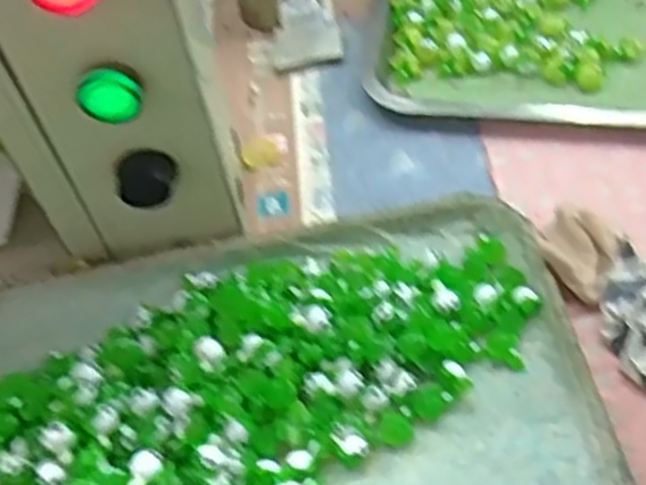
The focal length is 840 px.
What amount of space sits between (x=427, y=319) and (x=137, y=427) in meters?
0.160

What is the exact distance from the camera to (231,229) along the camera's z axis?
0.542m

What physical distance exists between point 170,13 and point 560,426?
0.949 ft

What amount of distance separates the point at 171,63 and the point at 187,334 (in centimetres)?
14.6

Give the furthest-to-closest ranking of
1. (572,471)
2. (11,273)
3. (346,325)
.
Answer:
(11,273)
(346,325)
(572,471)

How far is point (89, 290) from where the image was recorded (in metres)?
0.537

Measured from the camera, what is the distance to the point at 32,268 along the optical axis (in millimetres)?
556

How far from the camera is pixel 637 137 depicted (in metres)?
0.550

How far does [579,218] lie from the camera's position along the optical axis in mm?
516

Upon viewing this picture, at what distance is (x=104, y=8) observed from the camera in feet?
1.327

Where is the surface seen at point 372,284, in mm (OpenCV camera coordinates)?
(31, 24, 497)

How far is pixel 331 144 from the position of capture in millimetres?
599

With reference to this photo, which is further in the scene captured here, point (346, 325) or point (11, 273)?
point (11, 273)

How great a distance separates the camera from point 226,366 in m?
0.474

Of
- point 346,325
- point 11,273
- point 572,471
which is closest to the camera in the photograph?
point 572,471

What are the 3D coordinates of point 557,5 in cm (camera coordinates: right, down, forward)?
(18.9, -19.1, 64.6)

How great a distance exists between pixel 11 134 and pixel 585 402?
33.0cm

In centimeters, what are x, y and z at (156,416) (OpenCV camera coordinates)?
(-8.1, 8.7, 45.8)

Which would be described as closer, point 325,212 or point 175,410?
point 175,410

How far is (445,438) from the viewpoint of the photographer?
17.91 inches

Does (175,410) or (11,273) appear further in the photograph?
(11,273)

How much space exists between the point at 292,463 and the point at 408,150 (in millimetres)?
236

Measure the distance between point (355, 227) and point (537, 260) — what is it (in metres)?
0.115
